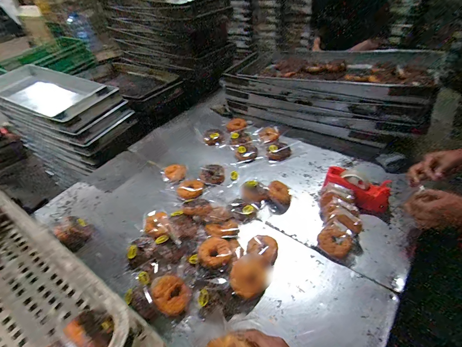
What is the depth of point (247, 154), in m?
1.074
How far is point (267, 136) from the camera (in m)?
1.158
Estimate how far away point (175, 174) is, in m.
1.024
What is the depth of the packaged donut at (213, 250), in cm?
73.6
